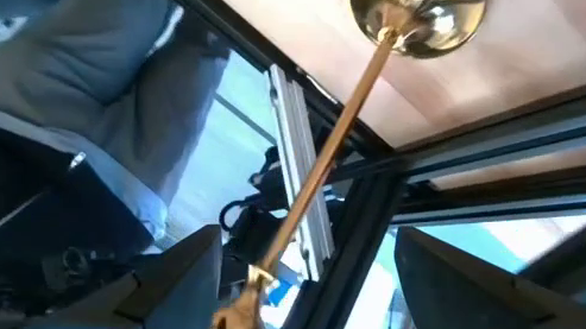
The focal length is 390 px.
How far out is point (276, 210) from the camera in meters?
0.458

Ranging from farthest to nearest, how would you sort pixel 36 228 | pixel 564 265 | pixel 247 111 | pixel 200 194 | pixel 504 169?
1. pixel 200 194
2. pixel 247 111
3. pixel 36 228
4. pixel 504 169
5. pixel 564 265

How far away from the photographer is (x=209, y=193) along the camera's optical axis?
2.814 metres

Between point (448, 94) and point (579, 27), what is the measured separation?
7.0 centimetres

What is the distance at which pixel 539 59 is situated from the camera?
0.613 ft

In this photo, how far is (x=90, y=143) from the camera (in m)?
0.663

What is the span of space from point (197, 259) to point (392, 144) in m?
0.232

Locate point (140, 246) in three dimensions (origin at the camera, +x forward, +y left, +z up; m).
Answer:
(0.735, 0.297, -0.160)

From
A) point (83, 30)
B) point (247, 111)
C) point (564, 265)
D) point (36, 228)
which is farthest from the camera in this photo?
point (247, 111)

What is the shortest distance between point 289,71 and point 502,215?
0.562 ft

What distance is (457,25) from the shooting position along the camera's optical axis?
179 millimetres

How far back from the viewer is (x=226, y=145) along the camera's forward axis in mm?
2131

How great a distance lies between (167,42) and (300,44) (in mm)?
719

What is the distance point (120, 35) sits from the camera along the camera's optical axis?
772mm

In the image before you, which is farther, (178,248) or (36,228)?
(36,228)

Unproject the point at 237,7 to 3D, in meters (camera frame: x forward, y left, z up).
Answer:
(0.249, 0.036, 0.101)

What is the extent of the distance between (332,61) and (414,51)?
0.068 m

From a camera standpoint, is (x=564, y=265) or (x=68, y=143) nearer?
(x=564, y=265)

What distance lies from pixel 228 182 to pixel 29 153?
1.872 metres

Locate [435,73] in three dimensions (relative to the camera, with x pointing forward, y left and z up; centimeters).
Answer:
(22.1, -8.0, 5.1)

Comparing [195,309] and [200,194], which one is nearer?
[195,309]

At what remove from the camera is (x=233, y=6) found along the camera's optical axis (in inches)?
9.84

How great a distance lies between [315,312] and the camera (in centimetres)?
22.2
